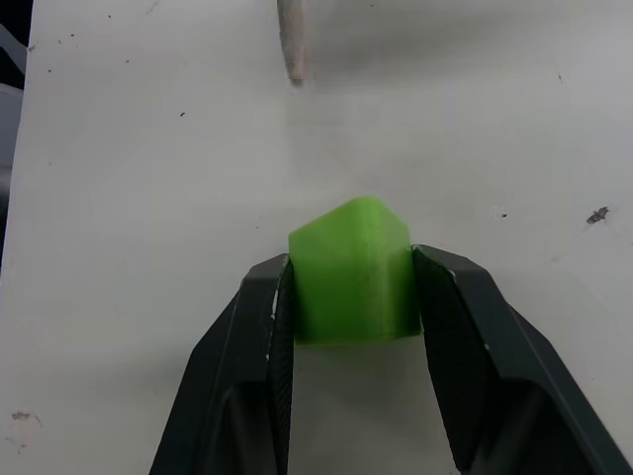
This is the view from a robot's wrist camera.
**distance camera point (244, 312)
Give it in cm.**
The depth is 7.1 cm.

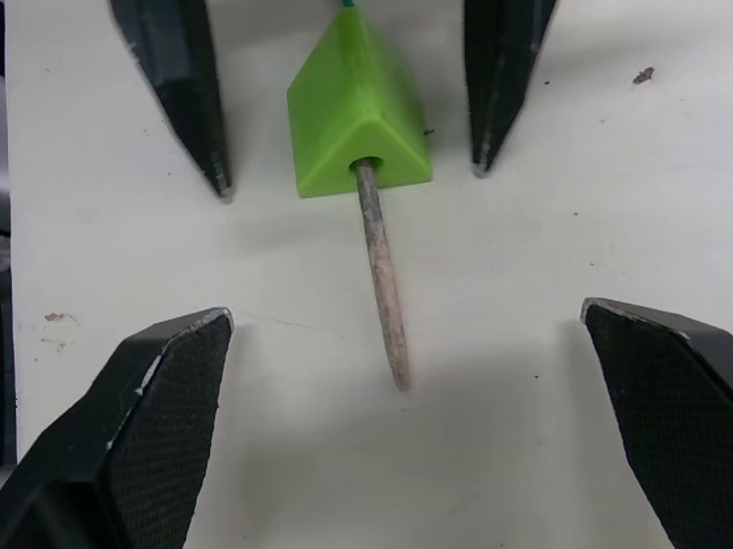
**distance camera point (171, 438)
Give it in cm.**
The depth is 7.2 cm.

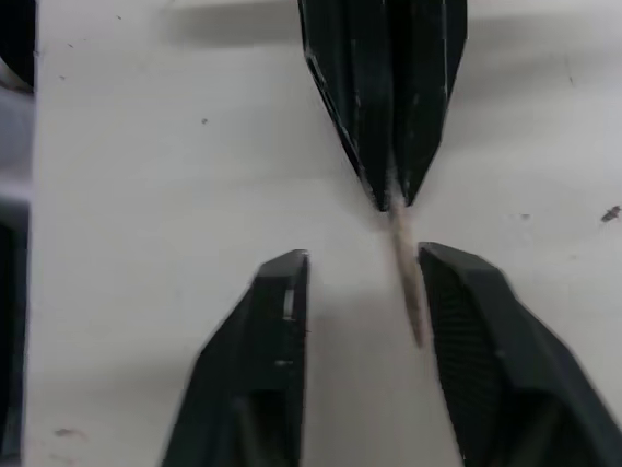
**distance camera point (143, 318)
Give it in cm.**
The depth is 11.1 cm.

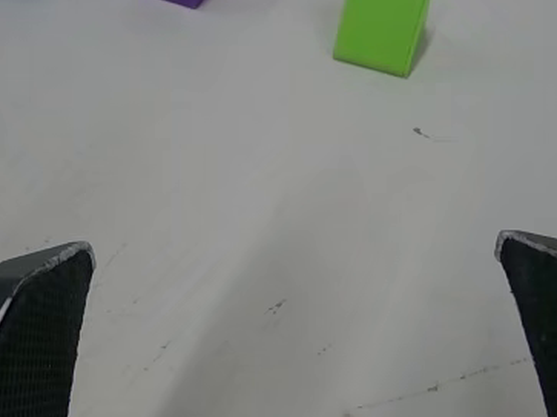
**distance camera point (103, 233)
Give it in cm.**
The depth is 17.5 cm.

